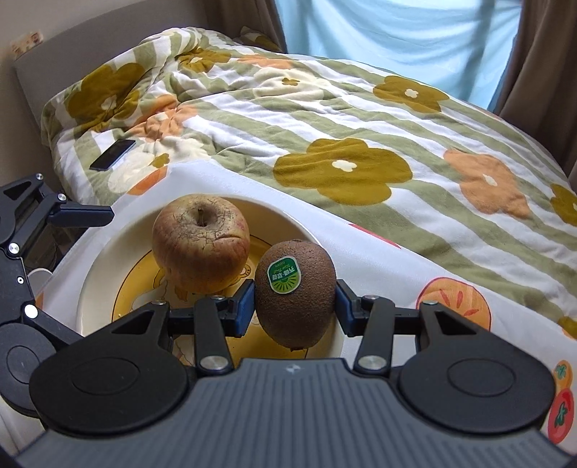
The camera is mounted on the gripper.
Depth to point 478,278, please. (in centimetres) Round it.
41 cm or so.
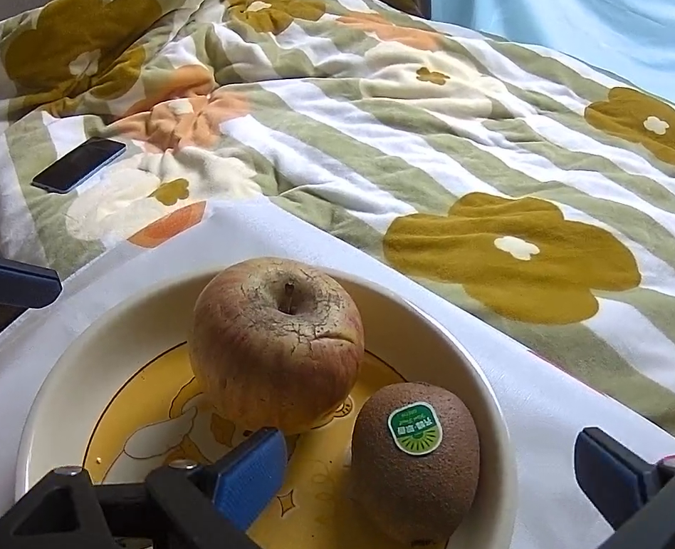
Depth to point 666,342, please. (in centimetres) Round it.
49 cm or so.
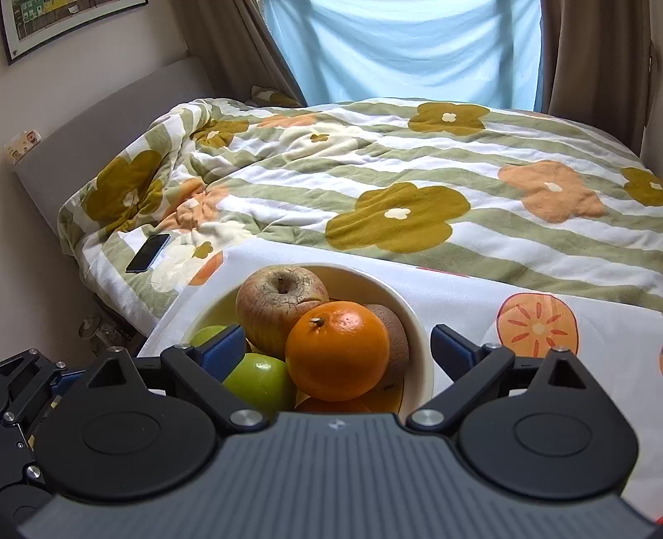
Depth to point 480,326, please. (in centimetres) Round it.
23 cm or so.
